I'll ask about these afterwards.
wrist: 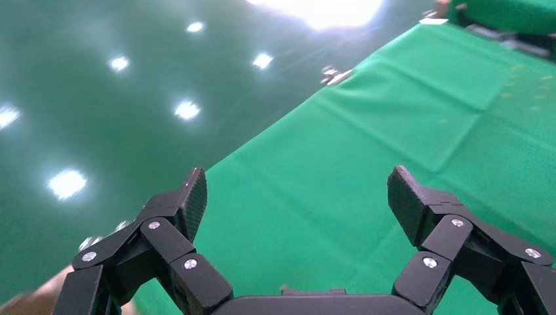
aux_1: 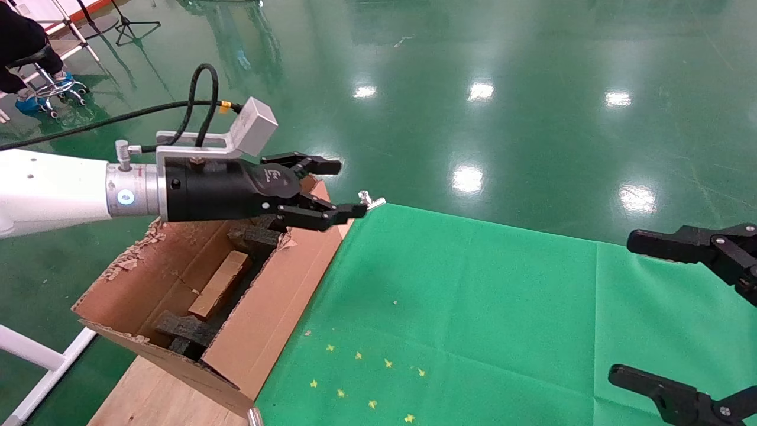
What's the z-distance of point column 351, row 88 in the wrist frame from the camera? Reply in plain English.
718 mm or so.

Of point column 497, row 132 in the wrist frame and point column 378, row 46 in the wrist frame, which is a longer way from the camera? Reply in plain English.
The farther one is point column 378, row 46 in the wrist frame.

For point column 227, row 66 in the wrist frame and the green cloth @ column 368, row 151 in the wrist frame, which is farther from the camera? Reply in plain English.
The farther one is point column 227, row 66 in the wrist frame.

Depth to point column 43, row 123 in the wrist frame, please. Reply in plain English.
It's roughly 616 mm from the lens.

